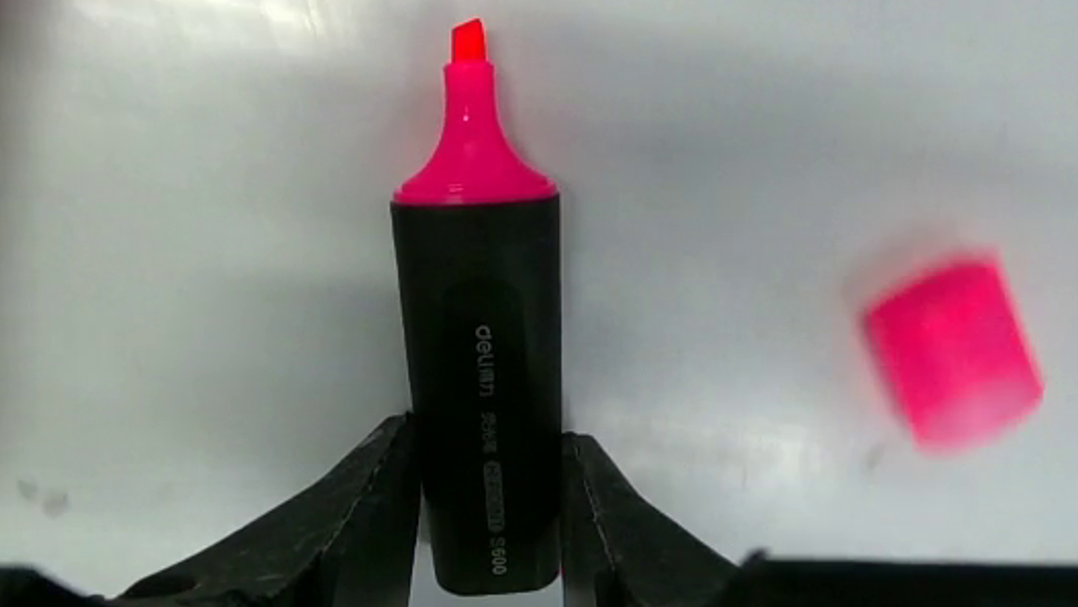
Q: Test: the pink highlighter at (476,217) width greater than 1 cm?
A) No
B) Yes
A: B)
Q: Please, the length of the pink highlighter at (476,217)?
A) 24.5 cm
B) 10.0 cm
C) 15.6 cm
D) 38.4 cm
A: B)
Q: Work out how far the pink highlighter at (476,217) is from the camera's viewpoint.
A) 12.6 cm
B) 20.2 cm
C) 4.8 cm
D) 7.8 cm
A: A)
